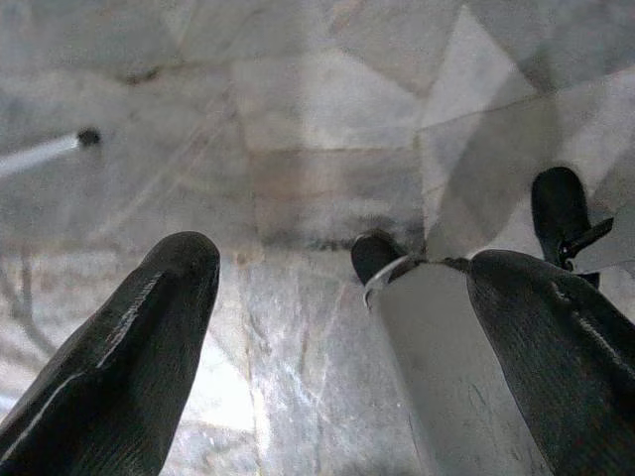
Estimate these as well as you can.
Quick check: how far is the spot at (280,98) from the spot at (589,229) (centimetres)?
About 49.1 centimetres.
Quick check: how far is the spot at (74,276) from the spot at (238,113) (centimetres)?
About 42.8 centimetres.
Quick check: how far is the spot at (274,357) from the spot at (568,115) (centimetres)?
About 58.8 centimetres.
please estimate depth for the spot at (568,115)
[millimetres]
About 591 millimetres.
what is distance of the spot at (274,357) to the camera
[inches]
About 27.0 inches.
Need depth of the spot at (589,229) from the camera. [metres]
About 0.555 metres.
